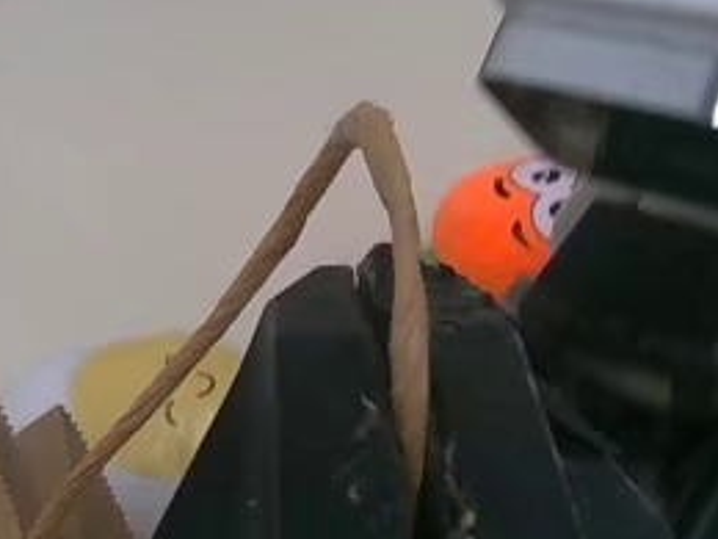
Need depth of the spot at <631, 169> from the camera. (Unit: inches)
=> About 6.2 in from the camera.
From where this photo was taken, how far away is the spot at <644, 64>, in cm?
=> Somewhere near 13.3 cm.
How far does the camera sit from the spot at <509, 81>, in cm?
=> That's 14.2 cm.
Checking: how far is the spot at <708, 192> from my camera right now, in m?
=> About 0.154 m from the camera.
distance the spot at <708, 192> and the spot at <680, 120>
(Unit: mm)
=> Straight line: 27 mm.
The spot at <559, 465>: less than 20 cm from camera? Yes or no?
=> yes
